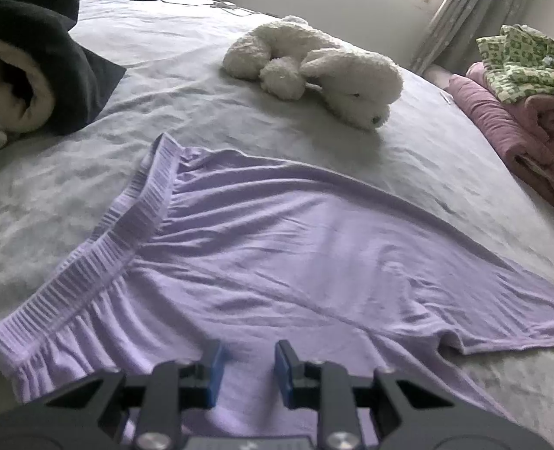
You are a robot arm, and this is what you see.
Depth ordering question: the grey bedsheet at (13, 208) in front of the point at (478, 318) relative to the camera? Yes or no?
yes
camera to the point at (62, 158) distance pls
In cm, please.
22.5 cm
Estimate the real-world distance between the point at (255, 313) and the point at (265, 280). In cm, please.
2.6 cm
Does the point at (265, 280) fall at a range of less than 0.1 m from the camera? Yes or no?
no
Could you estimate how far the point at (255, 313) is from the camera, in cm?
18.4 cm
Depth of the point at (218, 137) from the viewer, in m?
0.313 m
